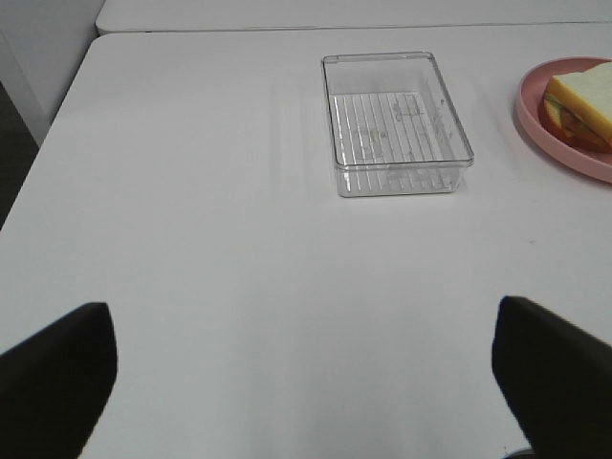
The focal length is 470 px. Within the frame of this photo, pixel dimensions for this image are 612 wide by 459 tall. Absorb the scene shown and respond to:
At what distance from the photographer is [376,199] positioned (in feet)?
1.58

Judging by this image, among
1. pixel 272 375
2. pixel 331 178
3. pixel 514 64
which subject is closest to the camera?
pixel 272 375

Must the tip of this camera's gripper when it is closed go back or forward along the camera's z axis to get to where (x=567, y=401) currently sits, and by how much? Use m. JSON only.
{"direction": "back", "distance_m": 0.028}

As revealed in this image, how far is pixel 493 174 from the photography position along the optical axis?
1.657 feet

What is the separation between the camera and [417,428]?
0.33 meters

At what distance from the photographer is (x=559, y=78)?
1.766 ft

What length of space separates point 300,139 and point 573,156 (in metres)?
0.29

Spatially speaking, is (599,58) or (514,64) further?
(514,64)

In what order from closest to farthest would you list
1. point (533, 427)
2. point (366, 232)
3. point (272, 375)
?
1. point (533, 427)
2. point (272, 375)
3. point (366, 232)

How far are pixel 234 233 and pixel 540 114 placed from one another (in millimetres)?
379

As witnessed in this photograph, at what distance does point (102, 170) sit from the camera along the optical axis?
50.8 cm

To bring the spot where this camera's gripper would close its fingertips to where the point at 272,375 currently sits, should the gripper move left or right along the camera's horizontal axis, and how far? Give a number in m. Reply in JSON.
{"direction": "left", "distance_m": 0.024}

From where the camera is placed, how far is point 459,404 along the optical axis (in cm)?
34.6

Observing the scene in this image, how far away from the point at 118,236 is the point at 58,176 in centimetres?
11.6

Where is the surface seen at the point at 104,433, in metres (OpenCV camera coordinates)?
(-0.139, 0.157, 0.333)

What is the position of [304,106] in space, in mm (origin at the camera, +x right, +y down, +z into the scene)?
(1, -126, 581)

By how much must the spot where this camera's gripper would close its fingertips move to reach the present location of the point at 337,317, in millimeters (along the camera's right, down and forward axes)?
(28, 59, 271)

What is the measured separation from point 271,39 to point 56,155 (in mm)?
330

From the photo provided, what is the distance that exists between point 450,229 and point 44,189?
412mm

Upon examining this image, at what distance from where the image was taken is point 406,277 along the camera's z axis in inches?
16.49

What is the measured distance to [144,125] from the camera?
557 millimetres

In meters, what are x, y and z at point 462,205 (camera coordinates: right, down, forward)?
(0.160, -0.003, 0.477)

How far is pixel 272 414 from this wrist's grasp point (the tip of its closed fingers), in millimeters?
250

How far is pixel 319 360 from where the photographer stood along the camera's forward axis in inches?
14.46

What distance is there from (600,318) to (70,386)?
41.8 centimetres

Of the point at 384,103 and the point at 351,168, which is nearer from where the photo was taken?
the point at 351,168

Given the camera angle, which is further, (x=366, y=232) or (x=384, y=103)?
(x=384, y=103)
